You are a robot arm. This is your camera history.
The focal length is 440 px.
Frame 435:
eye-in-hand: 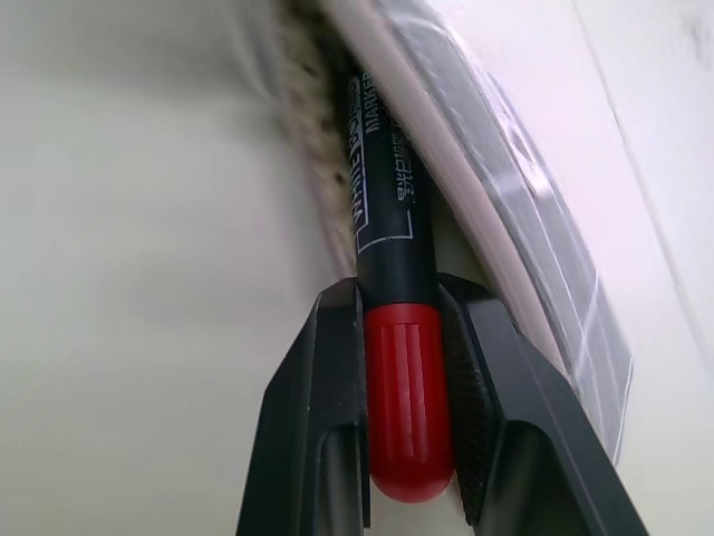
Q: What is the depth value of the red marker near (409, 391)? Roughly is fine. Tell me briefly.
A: 75 mm or so.
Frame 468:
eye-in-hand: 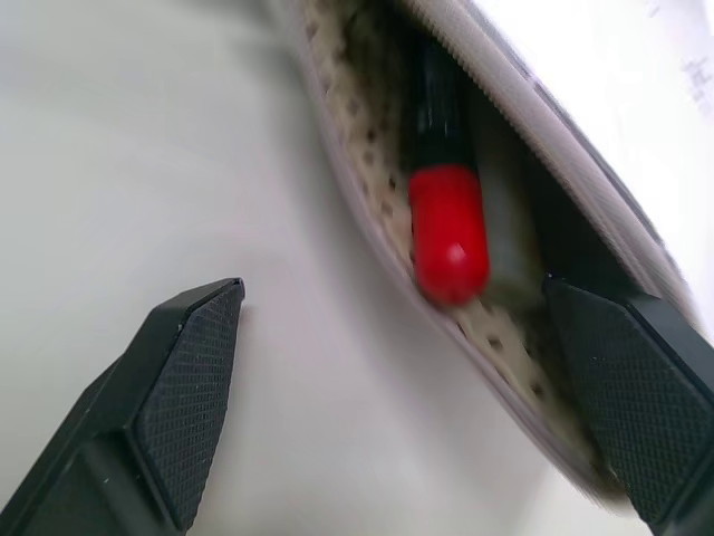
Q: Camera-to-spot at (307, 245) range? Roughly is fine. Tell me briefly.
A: Roughly 123 mm.
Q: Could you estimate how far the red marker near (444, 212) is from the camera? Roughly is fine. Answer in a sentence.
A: I'd estimate 97 mm.
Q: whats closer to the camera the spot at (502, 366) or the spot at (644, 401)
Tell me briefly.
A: the spot at (644, 401)
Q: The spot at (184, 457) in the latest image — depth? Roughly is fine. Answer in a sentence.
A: I'd say 68 mm.
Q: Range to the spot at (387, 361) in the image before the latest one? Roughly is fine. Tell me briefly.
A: Roughly 78 mm.
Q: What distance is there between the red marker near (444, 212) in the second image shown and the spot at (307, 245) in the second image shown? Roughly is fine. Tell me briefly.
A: Looks like 42 mm.
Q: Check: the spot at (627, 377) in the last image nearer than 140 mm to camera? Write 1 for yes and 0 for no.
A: 1
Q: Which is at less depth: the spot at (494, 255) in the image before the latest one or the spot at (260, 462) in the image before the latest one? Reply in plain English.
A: Should be the spot at (260, 462) in the image before the latest one.
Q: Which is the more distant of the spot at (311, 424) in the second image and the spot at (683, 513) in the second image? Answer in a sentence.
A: The spot at (311, 424) in the second image sits farther back.
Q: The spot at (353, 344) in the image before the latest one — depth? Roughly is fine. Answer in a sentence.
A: The camera is 69 mm from the spot at (353, 344) in the image before the latest one.
